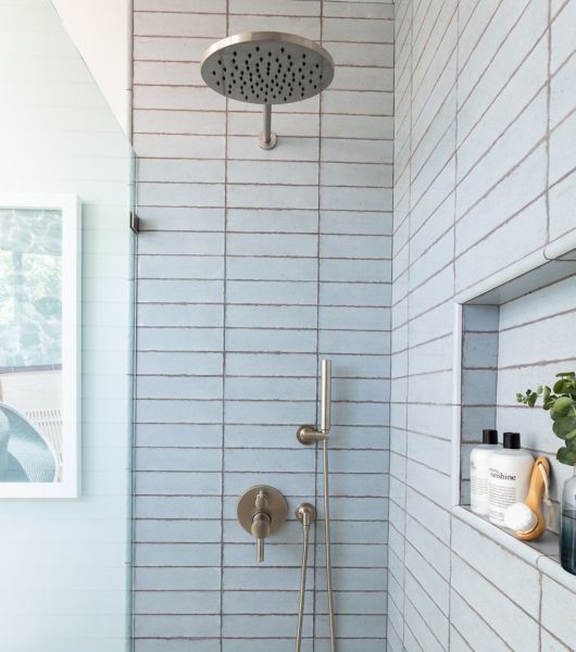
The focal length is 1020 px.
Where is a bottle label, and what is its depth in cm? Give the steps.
Pixel: (501, 493)
Edge pixels: (498, 524), (504, 473)
Size in pixels = √((504 − 498)² + (524 − 473)²) = 51 px
Real size ≈ 10.1 cm
Distance from the camera = focal length × real size / size in pixels = 1020 × 10.1 / 51 = 202.0 cm
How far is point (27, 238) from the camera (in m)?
2.106
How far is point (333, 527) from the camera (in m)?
2.929
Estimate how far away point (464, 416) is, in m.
2.225
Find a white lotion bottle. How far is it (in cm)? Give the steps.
Pixel: (508, 477)
Edge pixels: (498, 524), (517, 433)
Size in pixels = √((517 − 498)² + (524 − 433)²) = 93 px
Real size ≈ 18.2 cm
Distance from the camera = focal length × real size / size in pixels = 1020 × 18.2 / 93 = 199.6 cm
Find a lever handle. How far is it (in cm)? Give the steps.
Pixel: (260, 531)
Edge pixels: (259, 562), (261, 512)
Size in pixels = √((261 − 259)² + (562 − 512)²) = 50 px
Real size ≈ 13.7 cm
Distance from the camera = focal length × real size / size in pixels = 1020 × 13.7 / 50 = 279.5 cm
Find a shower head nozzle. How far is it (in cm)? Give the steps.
Pixel: (266, 70)
Edge pixels: (200, 67), (333, 72)
Size in pixels = √((333 − 200)² + (72 − 67)²) = 133 px
Real size ≈ 30.6 cm
Distance from the camera = focal length × real size / size in pixels = 1020 × 30.6 / 133 = 234.7 cm
